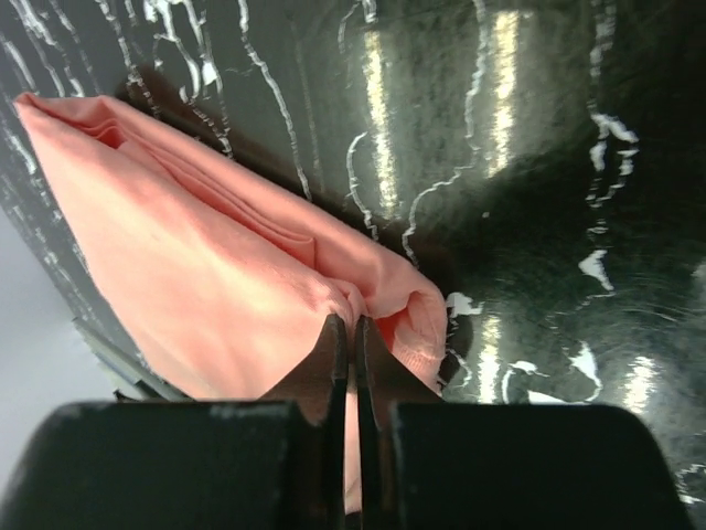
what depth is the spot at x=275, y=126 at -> It's roughly 15 centimeters from the lens.
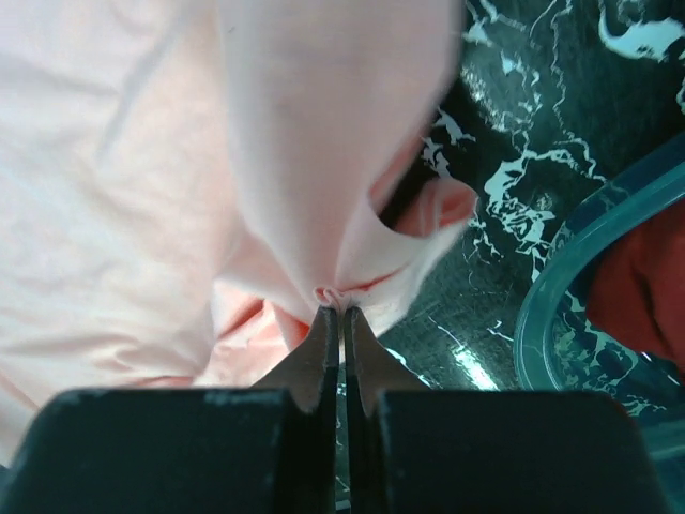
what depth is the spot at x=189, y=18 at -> It's roughly 20 centimeters from the lens.
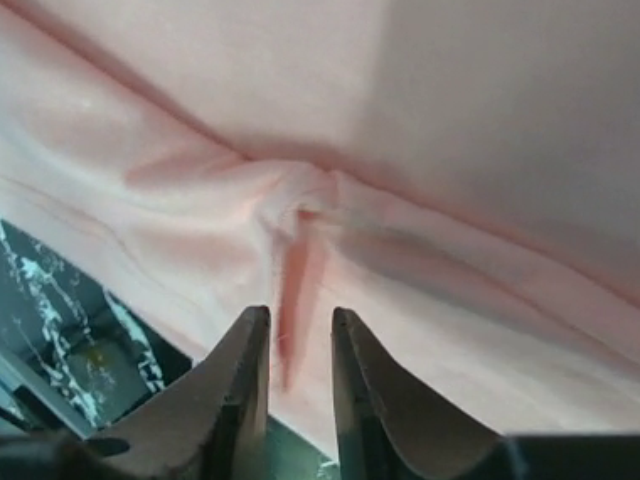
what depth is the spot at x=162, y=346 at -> It's roughly 28 centimeters from the lens.
